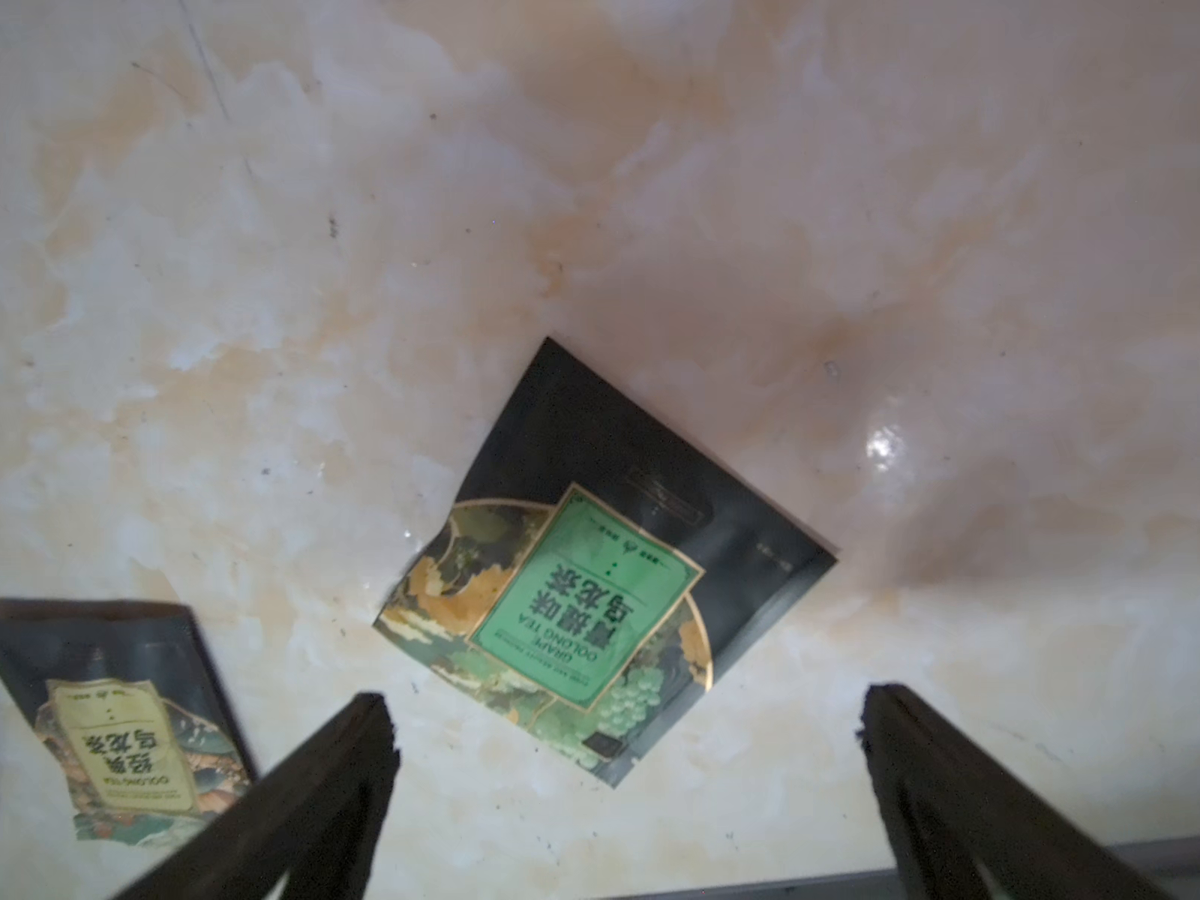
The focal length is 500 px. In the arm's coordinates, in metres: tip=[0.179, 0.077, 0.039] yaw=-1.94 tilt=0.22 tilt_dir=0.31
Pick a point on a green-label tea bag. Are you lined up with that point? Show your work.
Green-label tea bag: pixel (586, 592)
Where the gripper would land: (644, 616)
Error right in the picture ≈ -0.015 m
Error up in the picture ≈ 0.005 m
Picture right, in the arm's axes = (cos(yaw), sin(yaw)) = (cos(-1.94), sin(-1.94)) = (-0.361, -0.933)
Picture up, in the arm's axes = (-sin(yaw), cos(yaw)) = (0.933, -0.361)
Move = error right * picture right + error up * picture up = -0.015 * (-0.361, -0.933) + 0.005 * (0.933, -0.361) = (0.010, 0.012) m
New position = tip + move = (0.179, 0.077) + (0.010, 0.012) = (0.189, 0.089) m
Length of the move = sqrt(0.010^2 + 0.012^2) = 0.016 m
Lined up (within 0.02 m)? 0.016 < 0.02, so yes
